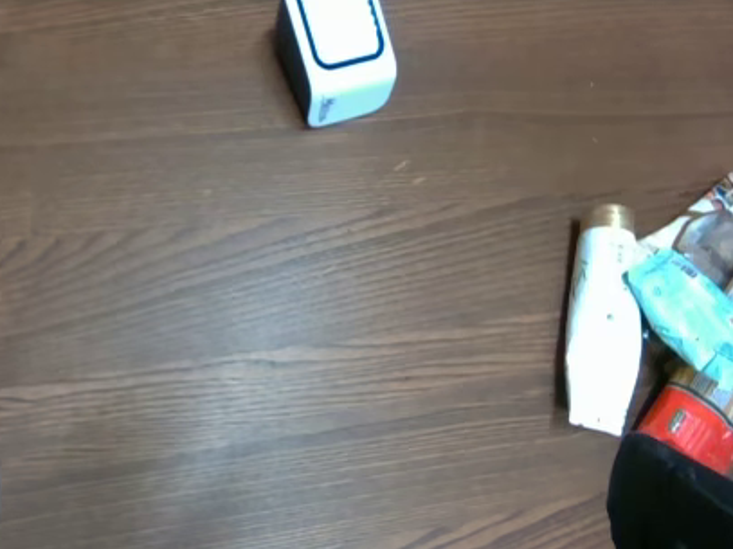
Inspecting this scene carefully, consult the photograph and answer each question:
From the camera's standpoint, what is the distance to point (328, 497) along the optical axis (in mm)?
481

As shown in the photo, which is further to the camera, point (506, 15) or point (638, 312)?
point (506, 15)

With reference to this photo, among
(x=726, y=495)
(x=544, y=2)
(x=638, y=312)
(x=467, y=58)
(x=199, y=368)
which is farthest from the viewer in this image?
(x=544, y=2)

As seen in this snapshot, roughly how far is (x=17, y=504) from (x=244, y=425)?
7.07 inches

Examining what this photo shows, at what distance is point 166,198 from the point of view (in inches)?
20.06

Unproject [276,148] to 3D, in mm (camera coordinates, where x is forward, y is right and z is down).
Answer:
(555, -88, -122)

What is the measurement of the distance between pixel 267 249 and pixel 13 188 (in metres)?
0.23

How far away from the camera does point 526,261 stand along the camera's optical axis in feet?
1.97

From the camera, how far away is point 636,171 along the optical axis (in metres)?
0.67

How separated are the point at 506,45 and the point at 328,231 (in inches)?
12.45

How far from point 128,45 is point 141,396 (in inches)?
13.28

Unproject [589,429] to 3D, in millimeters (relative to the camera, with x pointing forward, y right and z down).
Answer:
(568, 202, 142)

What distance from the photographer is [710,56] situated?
761mm

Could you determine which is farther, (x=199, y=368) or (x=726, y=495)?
(x=199, y=368)

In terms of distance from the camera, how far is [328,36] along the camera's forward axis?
519mm

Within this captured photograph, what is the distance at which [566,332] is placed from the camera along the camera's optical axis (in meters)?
0.58

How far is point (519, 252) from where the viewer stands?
1.972 ft

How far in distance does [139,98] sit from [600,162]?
0.49 metres

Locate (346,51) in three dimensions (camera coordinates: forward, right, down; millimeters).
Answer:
(526, -19, -202)

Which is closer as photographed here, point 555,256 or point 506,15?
point 555,256

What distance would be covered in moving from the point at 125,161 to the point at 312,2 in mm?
221

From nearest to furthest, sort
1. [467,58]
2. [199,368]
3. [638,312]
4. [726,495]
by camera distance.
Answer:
[726,495] < [199,368] < [638,312] < [467,58]

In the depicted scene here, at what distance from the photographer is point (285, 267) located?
525mm
